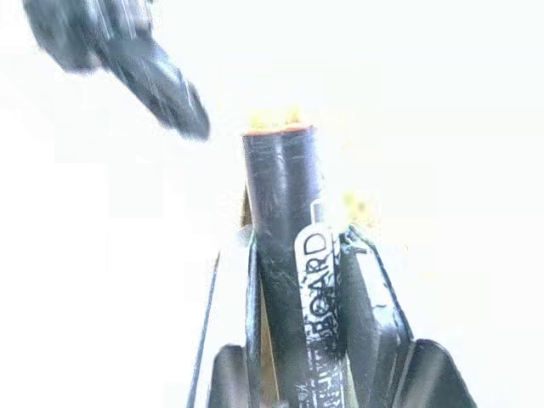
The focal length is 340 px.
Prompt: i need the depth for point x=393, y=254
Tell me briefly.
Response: About 2.9 in.

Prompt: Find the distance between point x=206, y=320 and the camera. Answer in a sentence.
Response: Its depth is about 2.4 in.

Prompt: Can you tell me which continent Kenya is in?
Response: Kenya is in Africa.

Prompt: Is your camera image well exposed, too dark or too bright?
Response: Far too bright, washed out

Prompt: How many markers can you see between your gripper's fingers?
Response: Just one

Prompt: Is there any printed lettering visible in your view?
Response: Yes, there is

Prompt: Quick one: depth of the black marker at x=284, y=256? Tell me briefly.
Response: Roughly 3.0 in.

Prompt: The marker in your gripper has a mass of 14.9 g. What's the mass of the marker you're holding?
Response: 14.9 g

